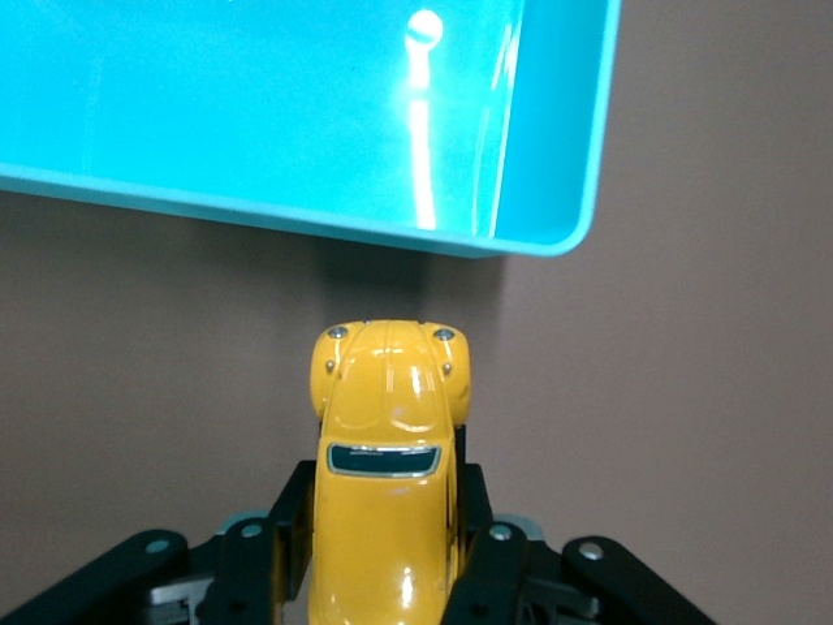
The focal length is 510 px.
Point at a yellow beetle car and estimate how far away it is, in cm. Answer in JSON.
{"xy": [388, 380], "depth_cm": 14.5}
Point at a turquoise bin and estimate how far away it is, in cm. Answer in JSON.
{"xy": [435, 126], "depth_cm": 25.7}
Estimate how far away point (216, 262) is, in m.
0.250
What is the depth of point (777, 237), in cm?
27.2
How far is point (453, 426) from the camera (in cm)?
15.1
